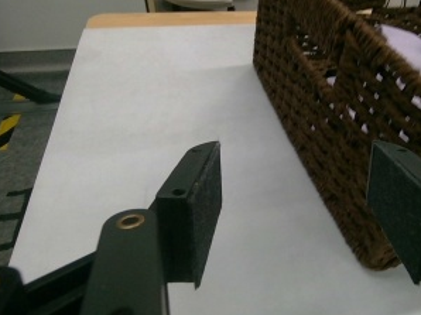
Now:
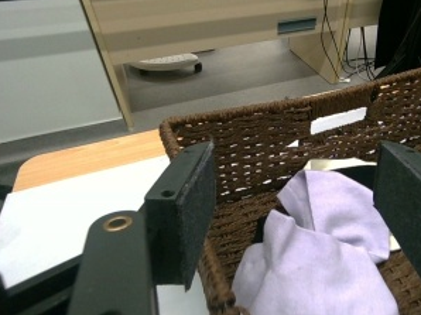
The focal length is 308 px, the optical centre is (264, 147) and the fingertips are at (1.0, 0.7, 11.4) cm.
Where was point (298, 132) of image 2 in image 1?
out of view
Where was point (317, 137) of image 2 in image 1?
[389, 11]
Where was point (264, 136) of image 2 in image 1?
out of view
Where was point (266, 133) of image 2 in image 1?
out of view
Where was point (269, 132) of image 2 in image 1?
out of view
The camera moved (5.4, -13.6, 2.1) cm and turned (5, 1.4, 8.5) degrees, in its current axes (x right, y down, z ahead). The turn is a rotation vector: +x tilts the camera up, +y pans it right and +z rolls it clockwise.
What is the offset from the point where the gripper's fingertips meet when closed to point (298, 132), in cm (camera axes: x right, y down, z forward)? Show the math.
Match in image 1: out of view, so can't triangulate
Depth by eye ~ 33.4 cm
Right of the camera = (x - centre x) * depth / focal length = (298 - 264) * 33.4 / 308 = 3.7 cm
Down from the camera = (y - centre y) * depth / focal length = (132 - 147) * 33.4 / 308 = -1.6 cm
From the fingertips = (right, down, depth) - fingertips = (3.7, -1.6, 33.4) - (1.0, 0.7, 11.4) = (2.7, -2.3, 22.0) cm
Between the fingers? no
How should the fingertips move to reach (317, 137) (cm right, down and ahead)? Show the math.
Match in image 1: (389, 11)
Lens distortion: small
Corrected for the turn = (389, 11) rotated by (-5, -1.4, -8.5) degrees = (358, 27)
Disparity in y = 27 - 137 = -110 px
Pixels from centre = 27 - 147 = -120 px
Depth = (focal length * move down - pixels from centre * move ahead) / disparity = (308 * (-13.6) - (-120) * 2.1) / (-110) = (-4188.8 - (-252)) / (-110) = -3936.8 / (-110) = 35.8 cm
Right of the camera = (x - centre x) * depth / focal length = (317 - 264) * 35.8 / 308 = 6.2 cm
Down from the camera = (y - centre y) * depth / focal length = (137 - 147) * 35.8 / 308 = -1.2 cm
From the fingertips = (right, down, depth) - fingertips = (6.2, -1.2, 35.8) - (1.0, 0.7, 11.4) = (5.2, -1.9, 24.4) cm
Between the fingers? no
